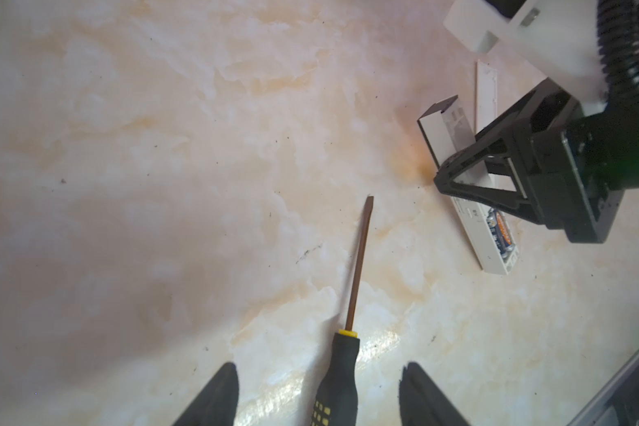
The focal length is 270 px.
To drag the screwdriver located at (333,422) away from the battery located at (499,231), should I pull it rightward in the picture?
no

If an ultrasonic sensor beside the lens pinged both, which echo would return first: the battery located at (499,231) or the screwdriver located at (333,422)?
the screwdriver

If your gaze crosses the photo side to side and lands on the screwdriver located at (333,422) earlier than the battery located at (499,231), which edge is it heading toward, right or left?
right

With equal real widths, which would appear narrower in the image: the screwdriver located at (333,422) or the battery located at (499,231)?
the battery

